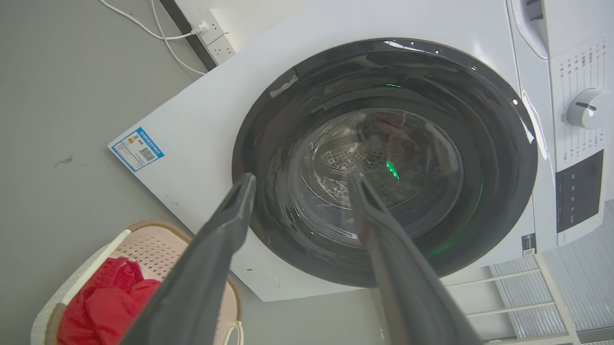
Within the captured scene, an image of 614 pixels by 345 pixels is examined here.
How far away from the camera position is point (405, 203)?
0.484m

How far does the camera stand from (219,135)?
16.56 inches

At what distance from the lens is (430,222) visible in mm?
450

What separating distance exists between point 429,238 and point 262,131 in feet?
1.229

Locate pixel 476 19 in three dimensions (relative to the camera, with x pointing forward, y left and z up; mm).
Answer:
(282, -212, 180)

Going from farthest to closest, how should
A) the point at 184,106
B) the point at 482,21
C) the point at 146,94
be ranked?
the point at 146,94, the point at 184,106, the point at 482,21

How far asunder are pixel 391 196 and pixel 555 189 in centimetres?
29.4

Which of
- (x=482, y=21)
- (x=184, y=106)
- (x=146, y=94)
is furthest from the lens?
(x=146, y=94)

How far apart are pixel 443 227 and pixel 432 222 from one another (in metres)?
0.021

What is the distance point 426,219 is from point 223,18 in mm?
957

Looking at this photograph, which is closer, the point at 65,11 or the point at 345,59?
the point at 345,59

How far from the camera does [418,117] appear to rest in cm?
34.7

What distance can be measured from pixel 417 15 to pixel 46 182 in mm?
654

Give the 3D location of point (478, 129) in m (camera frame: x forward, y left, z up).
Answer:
(0.328, -0.245, 0.049)

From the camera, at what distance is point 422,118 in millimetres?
347

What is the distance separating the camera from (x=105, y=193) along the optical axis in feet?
1.579

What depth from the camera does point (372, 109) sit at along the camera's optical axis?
13.95 inches

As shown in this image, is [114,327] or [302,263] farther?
[302,263]

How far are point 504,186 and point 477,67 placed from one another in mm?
201

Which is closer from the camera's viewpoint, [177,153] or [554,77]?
[554,77]

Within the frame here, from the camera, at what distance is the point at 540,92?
329mm

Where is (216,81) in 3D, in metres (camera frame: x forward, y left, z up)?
(0.368, 0.140, 0.130)

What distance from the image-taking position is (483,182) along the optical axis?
370mm
